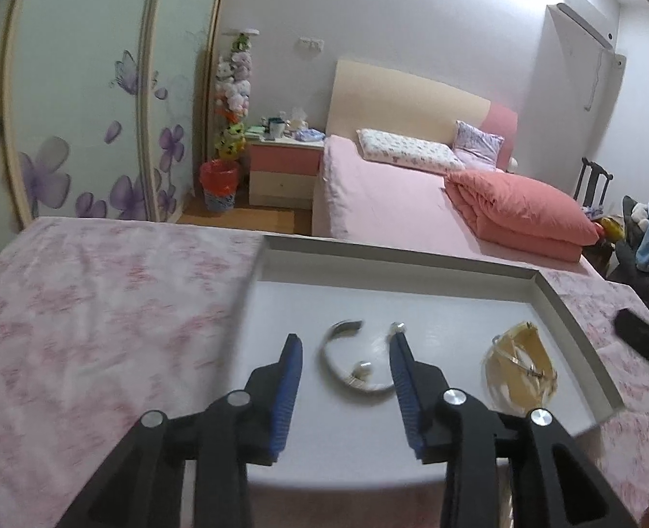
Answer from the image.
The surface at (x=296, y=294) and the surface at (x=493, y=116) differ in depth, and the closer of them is the surface at (x=296, y=294).
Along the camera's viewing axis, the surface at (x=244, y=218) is 71.2 inches out.
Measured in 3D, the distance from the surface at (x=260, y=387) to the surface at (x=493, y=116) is 97.1 inches.
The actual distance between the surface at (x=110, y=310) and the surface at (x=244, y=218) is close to 65.3 inches.
